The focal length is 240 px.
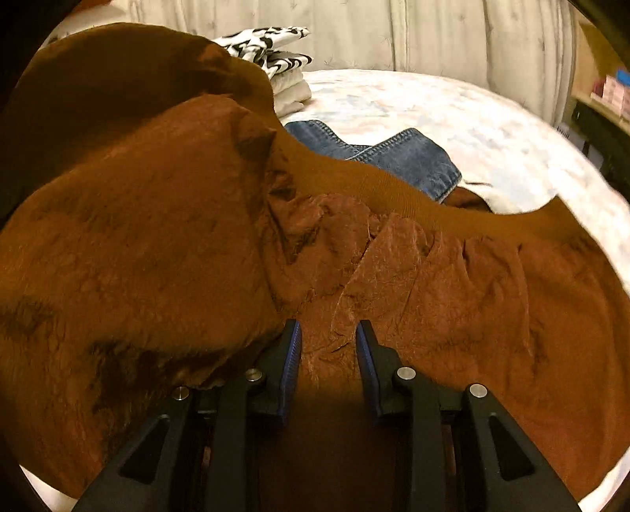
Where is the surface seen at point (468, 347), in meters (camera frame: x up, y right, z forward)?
(-0.048, 0.089, 0.118)

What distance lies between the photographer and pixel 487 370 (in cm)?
10.6

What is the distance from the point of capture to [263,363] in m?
0.079

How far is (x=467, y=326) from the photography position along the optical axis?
0.405 ft

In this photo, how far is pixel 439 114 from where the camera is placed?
43.2 centimetres

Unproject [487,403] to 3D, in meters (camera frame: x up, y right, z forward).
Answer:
(-0.041, 0.051, 0.051)

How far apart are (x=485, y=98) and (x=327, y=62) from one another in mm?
816

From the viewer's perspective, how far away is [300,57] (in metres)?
0.336

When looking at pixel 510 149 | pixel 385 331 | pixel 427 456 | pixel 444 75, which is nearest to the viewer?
pixel 427 456

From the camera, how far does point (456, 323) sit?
12.6 cm

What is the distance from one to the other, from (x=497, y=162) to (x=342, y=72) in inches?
30.58

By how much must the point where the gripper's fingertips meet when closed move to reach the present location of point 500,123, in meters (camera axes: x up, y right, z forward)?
(0.446, 0.520, 0.324)

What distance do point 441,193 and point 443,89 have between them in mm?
749

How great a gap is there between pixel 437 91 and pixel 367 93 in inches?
12.36

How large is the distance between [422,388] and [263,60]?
1.369 ft

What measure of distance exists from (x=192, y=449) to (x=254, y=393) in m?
0.027

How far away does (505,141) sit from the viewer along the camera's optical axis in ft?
1.235

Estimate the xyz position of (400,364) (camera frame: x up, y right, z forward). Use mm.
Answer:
(-35, 29, 79)

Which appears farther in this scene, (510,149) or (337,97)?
(337,97)

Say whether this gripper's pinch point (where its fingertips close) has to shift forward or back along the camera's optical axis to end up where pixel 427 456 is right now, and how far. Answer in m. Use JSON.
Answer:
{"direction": "back", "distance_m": 0.090}

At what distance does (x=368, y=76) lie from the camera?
0.676m

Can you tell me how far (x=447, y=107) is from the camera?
0.472 meters

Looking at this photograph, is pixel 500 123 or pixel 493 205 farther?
pixel 500 123

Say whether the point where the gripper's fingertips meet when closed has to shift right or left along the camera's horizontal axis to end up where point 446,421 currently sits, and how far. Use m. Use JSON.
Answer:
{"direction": "right", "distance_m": 0.040}

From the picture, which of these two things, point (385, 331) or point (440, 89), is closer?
point (385, 331)

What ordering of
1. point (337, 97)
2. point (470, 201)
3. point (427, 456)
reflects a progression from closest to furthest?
1. point (427, 456)
2. point (470, 201)
3. point (337, 97)

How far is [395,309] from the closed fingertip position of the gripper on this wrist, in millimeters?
47
